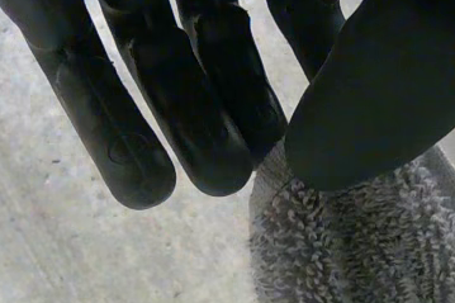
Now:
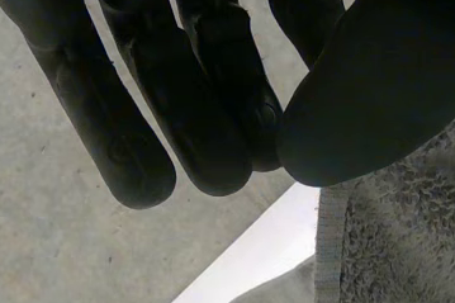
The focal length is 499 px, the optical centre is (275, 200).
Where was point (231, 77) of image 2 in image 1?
moved
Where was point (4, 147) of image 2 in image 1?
out of view
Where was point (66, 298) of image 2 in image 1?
out of view
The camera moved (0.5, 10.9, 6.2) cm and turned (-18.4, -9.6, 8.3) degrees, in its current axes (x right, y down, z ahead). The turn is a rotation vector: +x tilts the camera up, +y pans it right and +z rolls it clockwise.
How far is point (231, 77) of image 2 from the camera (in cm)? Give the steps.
Same point in image 1: it moved, so can't triangulate
Depth ≈ 14.3 cm
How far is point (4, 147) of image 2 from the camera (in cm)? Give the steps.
Same point in image 1: out of view, so can't triangulate
Depth ≈ 60.9 cm
